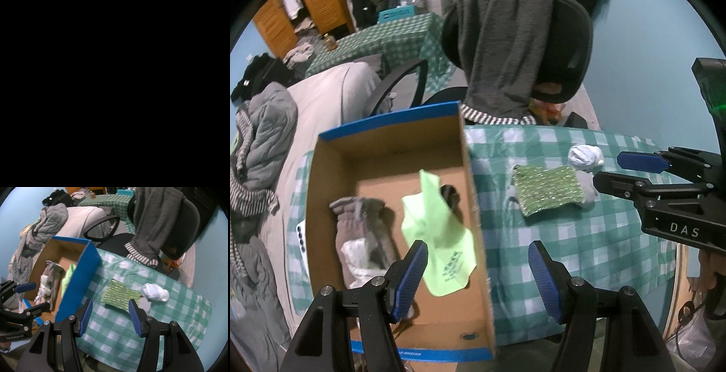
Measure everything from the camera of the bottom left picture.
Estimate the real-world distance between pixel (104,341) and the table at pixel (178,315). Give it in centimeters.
27.5 centimeters
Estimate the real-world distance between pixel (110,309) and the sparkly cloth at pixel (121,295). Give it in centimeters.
6.3 centimeters
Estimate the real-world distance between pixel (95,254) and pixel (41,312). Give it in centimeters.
22.8 centimeters
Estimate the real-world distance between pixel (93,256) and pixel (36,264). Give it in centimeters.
25.5 centimeters
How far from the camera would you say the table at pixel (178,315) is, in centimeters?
22.2 centimeters
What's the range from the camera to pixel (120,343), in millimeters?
235 millimeters
